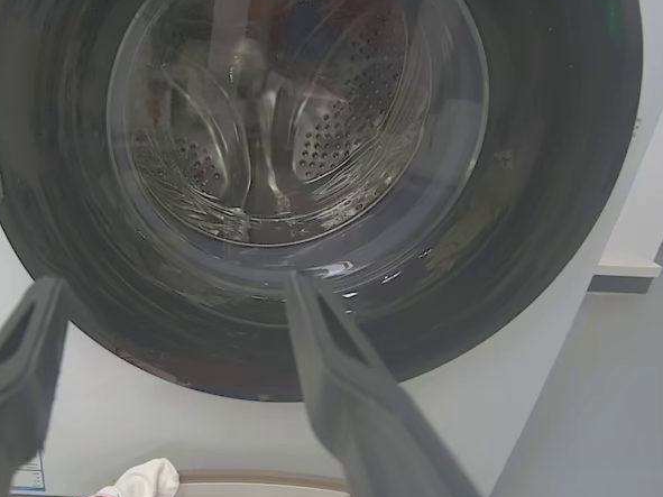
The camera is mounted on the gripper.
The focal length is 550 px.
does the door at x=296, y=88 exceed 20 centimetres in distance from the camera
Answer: Yes.
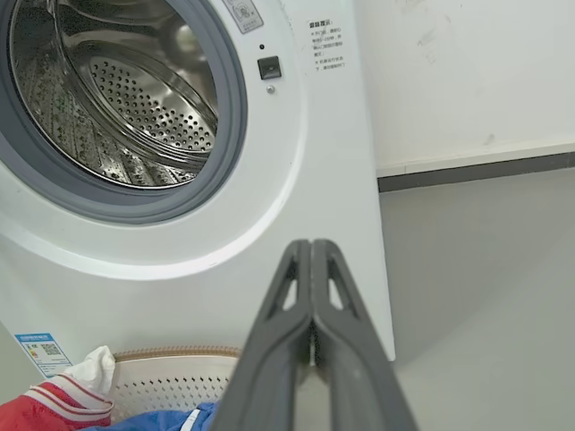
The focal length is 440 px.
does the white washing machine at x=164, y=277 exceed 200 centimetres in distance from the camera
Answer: No.
